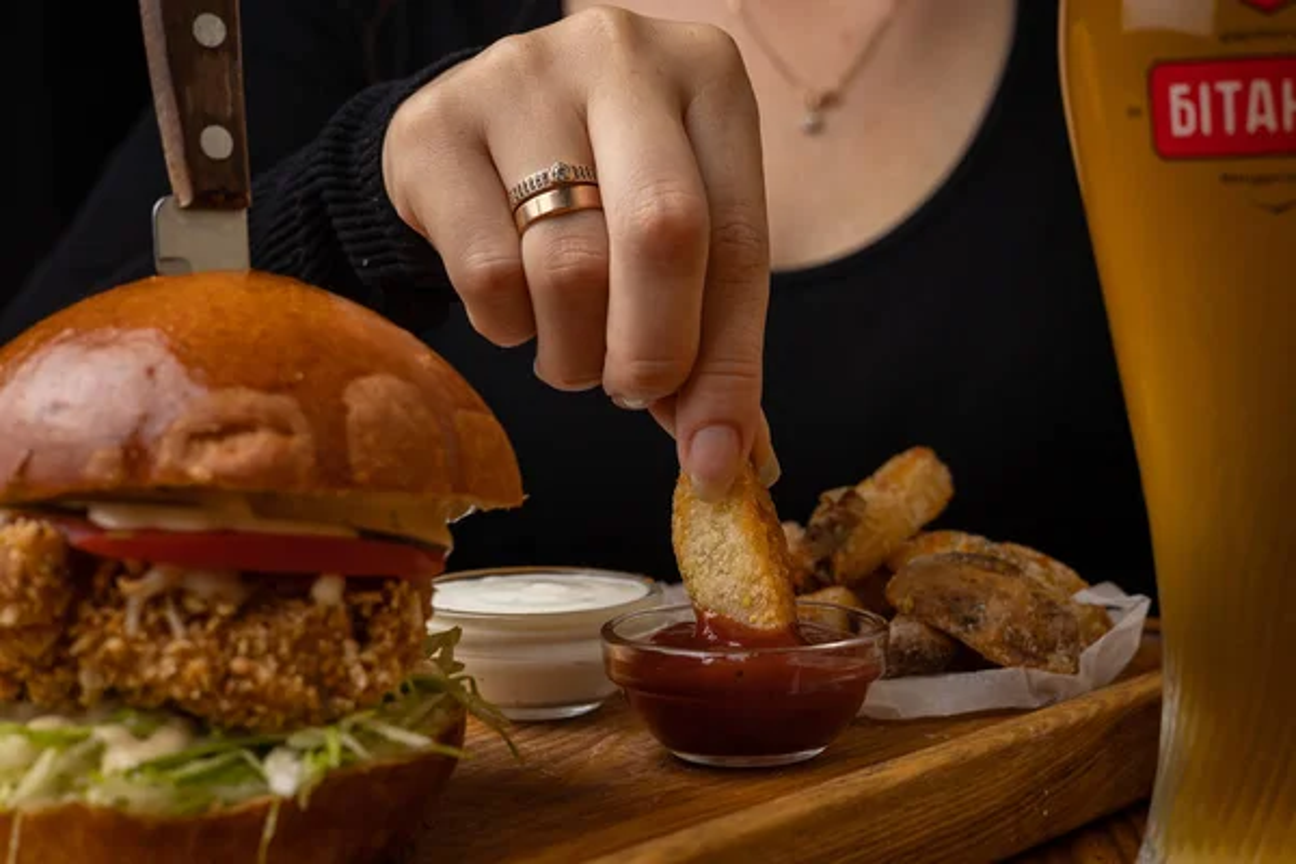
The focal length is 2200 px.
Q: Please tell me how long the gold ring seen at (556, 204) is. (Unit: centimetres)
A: 1.9
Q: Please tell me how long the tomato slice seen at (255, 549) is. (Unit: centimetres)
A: 7.6
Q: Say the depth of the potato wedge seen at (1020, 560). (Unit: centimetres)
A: 59.3
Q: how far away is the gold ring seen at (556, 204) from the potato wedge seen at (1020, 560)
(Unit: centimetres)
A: 19.3
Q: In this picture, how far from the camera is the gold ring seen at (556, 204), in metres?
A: 0.466
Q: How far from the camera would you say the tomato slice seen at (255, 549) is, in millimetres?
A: 419
